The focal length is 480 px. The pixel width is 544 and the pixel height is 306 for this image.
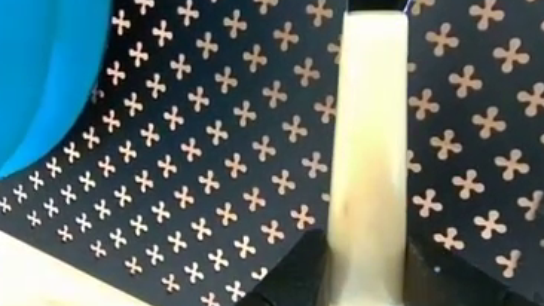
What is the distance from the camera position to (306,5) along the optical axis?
4.95 inches

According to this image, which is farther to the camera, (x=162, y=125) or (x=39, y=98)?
(x=162, y=125)

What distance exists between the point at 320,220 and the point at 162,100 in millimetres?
62

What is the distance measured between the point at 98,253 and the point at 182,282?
37 millimetres

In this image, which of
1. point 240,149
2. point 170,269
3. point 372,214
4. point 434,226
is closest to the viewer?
point 372,214

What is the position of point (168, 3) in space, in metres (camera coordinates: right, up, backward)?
(-0.030, 0.044, -0.145)

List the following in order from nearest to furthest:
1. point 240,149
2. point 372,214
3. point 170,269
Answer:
1. point 372,214
2. point 240,149
3. point 170,269

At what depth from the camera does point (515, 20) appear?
10.3 cm

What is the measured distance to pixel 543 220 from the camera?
4.22 inches

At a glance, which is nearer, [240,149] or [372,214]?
[372,214]

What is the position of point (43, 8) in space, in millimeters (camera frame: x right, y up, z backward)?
(-51, 33, -113)

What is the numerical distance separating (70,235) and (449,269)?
0.489 feet

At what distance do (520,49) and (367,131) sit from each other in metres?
0.041

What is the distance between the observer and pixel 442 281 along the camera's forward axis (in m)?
0.074

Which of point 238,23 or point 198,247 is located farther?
point 198,247

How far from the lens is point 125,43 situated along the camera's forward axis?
156mm

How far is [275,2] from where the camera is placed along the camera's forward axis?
0.130 m

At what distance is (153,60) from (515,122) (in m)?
0.105

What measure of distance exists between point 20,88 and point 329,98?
0.074 meters

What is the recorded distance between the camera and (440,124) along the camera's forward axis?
4.52 inches

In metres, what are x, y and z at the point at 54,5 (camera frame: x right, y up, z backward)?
(-0.051, 0.035, -0.117)

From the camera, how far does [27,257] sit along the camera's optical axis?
16.70 inches

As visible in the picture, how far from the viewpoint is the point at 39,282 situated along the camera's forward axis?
42.3 centimetres
